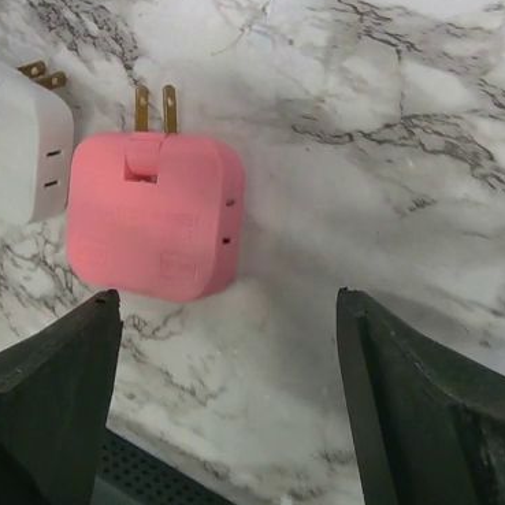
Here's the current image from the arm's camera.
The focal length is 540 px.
Operator: From the camera's view, which of the two is not the rightmost: the pink adapter at (155,197) or the white plug at (3,129)?
Robot: the white plug
Operator: Suppose the pink adapter at (155,197) slid a tiny bit left within the picture. Would its on-screen distance from the white plug at (3,129) grow?
Robot: no
